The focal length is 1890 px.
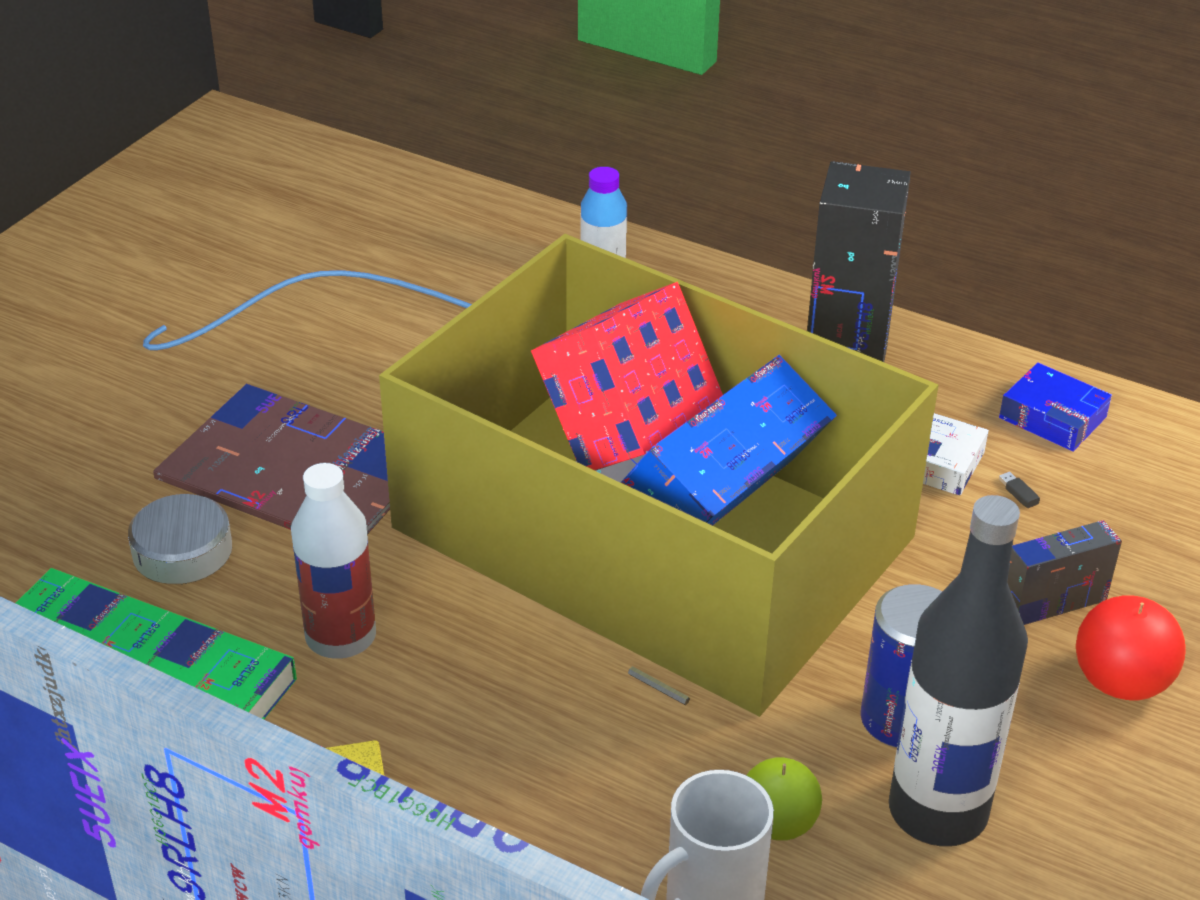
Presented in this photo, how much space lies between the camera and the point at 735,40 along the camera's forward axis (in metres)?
4.125

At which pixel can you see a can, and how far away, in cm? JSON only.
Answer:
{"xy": [180, 539], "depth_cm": 159.6}

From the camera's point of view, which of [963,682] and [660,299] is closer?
[963,682]

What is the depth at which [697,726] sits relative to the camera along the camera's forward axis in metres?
1.488

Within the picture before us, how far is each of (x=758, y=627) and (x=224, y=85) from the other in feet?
9.247

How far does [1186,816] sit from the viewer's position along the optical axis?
1.424 m

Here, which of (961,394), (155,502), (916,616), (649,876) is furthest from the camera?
(961,394)

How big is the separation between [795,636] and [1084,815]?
10.10 inches

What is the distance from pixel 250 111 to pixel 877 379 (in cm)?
96.4

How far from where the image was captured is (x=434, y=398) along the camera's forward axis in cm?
153.0

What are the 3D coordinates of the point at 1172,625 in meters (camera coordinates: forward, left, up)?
(1.480, -0.449, -0.138)

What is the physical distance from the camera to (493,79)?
398.1cm

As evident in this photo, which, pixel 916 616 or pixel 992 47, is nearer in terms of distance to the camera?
pixel 916 616

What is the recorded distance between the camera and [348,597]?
1500 mm

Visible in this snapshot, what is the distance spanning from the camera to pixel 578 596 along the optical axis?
1553mm

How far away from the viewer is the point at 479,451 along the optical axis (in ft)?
5.011

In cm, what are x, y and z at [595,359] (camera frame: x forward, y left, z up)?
(149.0, 0.4, 7.2)

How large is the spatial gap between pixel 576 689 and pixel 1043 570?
39.3 centimetres
